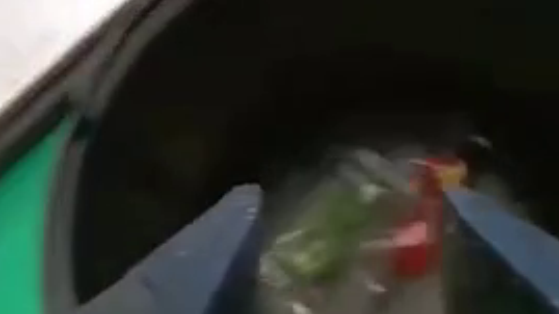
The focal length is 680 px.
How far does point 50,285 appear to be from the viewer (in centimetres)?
17.7

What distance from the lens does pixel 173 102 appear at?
0.218 metres

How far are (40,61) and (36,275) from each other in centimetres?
116.4

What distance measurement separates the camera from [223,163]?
0.835 feet

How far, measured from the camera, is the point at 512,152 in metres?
0.269

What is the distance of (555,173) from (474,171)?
1.29 inches

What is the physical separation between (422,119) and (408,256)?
0.057m

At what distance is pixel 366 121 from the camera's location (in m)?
0.285

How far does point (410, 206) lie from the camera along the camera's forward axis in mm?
277

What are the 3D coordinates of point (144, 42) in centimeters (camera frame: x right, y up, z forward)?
(-4.1, 3.4, 19.9)

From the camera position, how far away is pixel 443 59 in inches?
9.78

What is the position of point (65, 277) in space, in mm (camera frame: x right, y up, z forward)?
(-56, -31, 177)

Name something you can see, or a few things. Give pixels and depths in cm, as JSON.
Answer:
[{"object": "greenish packet", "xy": [327, 225], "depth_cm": 28.2}]

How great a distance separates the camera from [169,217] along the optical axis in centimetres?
23.0

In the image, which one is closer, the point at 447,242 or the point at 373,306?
the point at 447,242

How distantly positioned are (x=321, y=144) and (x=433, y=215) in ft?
0.177

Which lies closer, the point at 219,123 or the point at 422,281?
the point at 219,123
